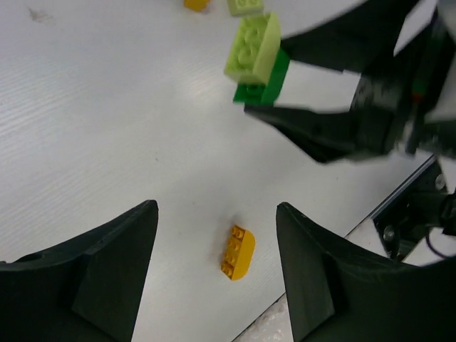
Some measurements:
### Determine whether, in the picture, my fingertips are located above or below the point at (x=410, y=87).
The fingertips appear below the point at (x=410, y=87) in the picture.

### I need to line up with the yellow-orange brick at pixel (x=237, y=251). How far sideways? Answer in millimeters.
From here, 21 millimeters to the right.

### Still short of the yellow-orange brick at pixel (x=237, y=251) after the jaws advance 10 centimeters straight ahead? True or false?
False

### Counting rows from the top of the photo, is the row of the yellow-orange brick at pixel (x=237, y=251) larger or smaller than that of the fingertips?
The row number is larger for the yellow-orange brick at pixel (x=237, y=251).

